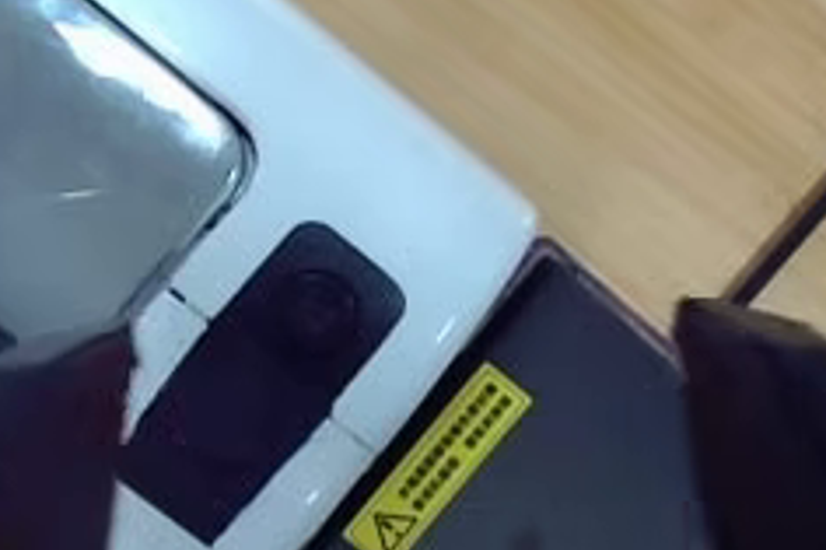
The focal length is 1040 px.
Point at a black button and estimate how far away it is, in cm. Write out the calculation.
Pixel: (278, 352)
Edge pixels: (153, 503), (364, 256)
Size in pixels = √((364 - 153)² + (503 - 256)²) = 325 px
Physical size ≈ 4.8 cm
Distance = focal length × physical size / size in pixels = 1040 × 4.8 / 325 = 15.4 cm
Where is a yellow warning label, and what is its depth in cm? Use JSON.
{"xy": [432, 471], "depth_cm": 20.4}
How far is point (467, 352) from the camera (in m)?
0.203
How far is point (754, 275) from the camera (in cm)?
37.4
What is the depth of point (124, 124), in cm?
14.8
